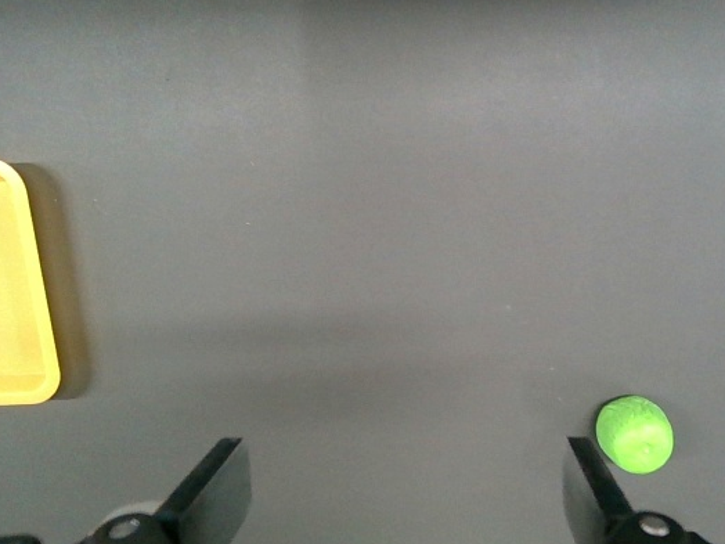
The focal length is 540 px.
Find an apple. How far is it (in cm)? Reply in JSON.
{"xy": [635, 433], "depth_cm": 53.6}
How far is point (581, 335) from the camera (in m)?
0.59
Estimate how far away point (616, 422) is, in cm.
55.6
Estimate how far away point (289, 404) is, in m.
0.60
